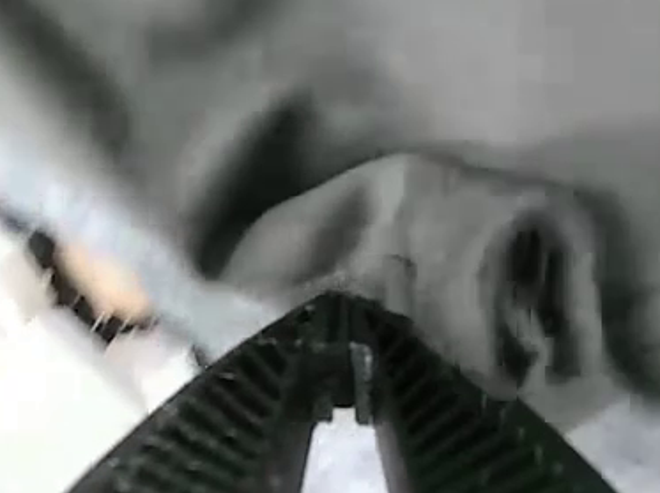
> Depth of the surface at (89, 308) from the viewer?
0.245 m
> What is the distance between the camera and the surface at (413, 73)?
0.126 m
> The surface at (43, 204) and the surface at (131, 488): which is further from the camera?
The surface at (43, 204)
> Can you tell if the surface at (29, 214) is closer to the camera than the surface at (195, 442)?
Nope
> what depth is the surface at (386, 424) at
0.111 m
